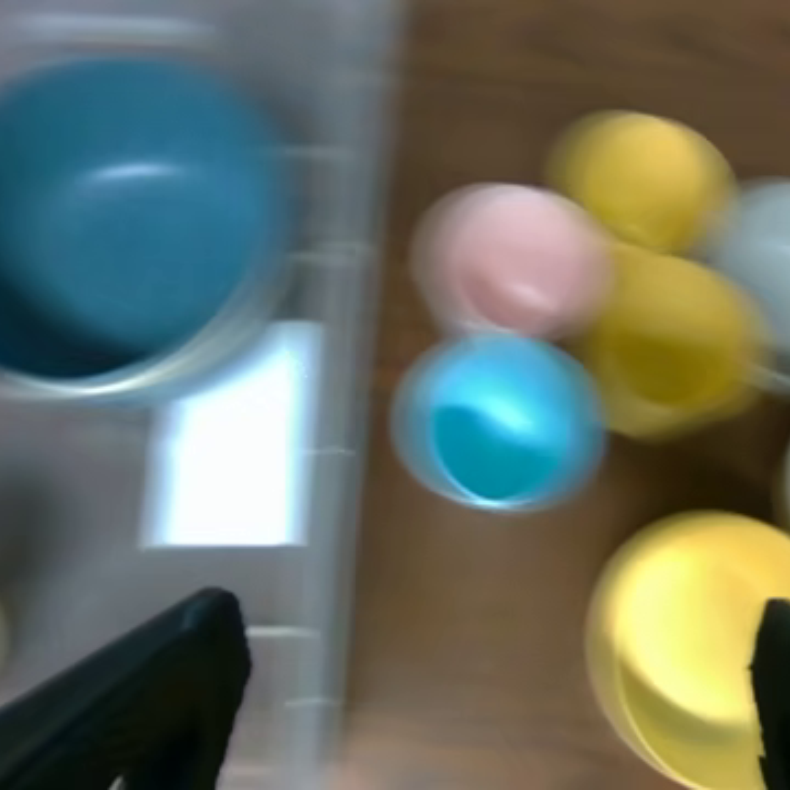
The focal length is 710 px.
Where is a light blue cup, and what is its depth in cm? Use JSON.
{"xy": [499, 424], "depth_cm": 33.8}
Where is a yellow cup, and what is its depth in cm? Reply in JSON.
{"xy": [694, 578], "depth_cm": 36.8}
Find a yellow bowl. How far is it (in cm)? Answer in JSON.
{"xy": [639, 167], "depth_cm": 37.2}
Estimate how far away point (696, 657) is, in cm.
35.6
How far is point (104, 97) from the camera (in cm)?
35.1
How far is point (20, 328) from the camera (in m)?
0.345
